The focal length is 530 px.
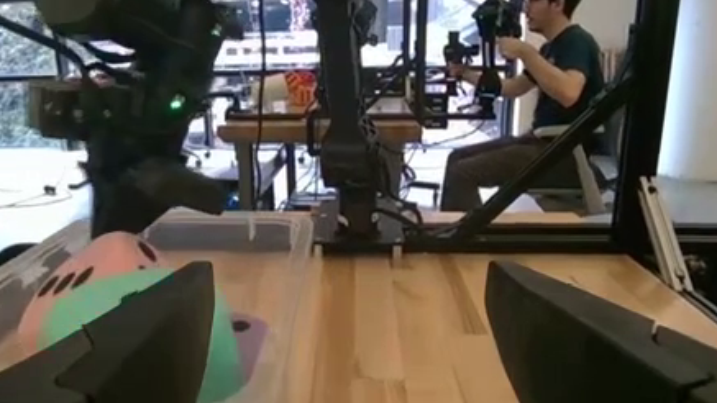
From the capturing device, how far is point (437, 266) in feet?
2.309

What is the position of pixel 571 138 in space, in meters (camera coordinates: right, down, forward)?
(0.271, -0.081, 0.706)

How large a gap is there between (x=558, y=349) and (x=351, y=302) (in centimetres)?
52.6

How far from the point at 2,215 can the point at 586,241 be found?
3969 millimetres

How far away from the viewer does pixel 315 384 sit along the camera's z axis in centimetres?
45.5

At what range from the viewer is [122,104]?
337 mm

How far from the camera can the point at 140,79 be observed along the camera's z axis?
34.7cm

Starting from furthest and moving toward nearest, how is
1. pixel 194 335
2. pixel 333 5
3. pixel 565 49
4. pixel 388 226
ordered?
pixel 565 49 → pixel 388 226 → pixel 333 5 → pixel 194 335

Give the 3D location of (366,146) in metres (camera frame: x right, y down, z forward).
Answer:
(0.009, -0.071, 0.689)

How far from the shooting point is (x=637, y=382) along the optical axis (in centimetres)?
6.9

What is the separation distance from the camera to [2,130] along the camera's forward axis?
4260 millimetres

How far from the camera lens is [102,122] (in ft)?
1.088

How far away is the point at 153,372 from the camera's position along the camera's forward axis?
7.2 centimetres

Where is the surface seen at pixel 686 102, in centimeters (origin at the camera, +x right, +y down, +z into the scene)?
(227.3, -69.3, 388.5)

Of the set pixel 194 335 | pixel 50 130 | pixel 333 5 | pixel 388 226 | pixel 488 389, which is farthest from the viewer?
pixel 388 226

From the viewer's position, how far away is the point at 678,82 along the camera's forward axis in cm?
386.5

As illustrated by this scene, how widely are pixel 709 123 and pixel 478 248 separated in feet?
12.878

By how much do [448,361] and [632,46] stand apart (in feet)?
1.536

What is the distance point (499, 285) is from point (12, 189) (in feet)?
15.152

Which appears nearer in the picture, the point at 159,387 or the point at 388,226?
the point at 159,387

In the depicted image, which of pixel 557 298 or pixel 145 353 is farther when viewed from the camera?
pixel 557 298

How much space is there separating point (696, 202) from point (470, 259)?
348.5 centimetres
